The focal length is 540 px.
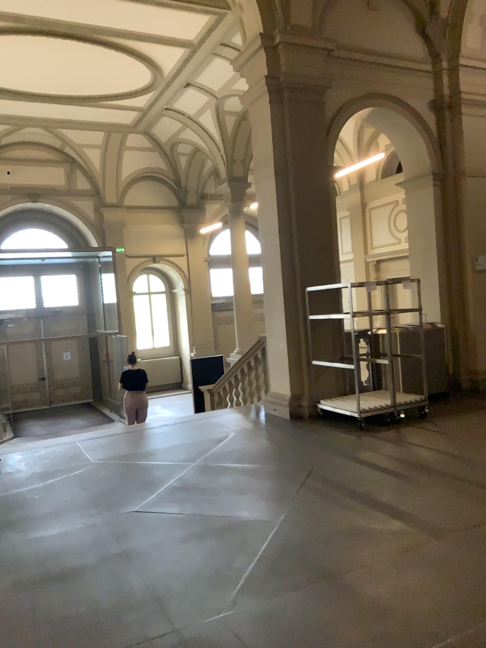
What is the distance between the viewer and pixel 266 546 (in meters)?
3.30

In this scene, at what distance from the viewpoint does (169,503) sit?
4.14 meters

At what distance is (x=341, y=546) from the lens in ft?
10.6

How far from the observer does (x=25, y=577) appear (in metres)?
3.17

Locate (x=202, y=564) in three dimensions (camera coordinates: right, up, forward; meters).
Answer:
(-0.24, -1.41, 3.15)

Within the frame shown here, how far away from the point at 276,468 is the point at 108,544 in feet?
5.64

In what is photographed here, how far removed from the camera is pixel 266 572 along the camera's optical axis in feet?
9.85

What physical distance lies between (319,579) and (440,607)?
2.03ft

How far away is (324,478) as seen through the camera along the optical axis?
443 cm

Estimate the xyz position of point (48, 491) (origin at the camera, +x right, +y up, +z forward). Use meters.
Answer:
(-1.67, -1.44, 4.62)

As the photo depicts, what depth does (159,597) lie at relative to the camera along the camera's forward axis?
2.83 meters

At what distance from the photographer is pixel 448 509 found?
145 inches

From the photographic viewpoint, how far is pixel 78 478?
193 inches

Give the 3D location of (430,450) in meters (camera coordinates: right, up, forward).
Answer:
(1.71, -1.18, 4.98)
